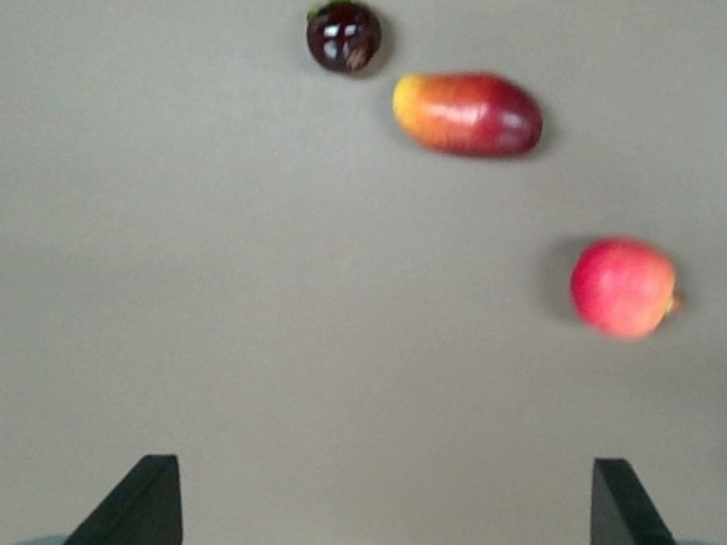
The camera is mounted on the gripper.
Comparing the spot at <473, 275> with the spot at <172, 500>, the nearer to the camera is the spot at <172, 500>.
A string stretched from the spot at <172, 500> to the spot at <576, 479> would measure 517 millimeters.
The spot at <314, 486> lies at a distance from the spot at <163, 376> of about 175 millimeters.
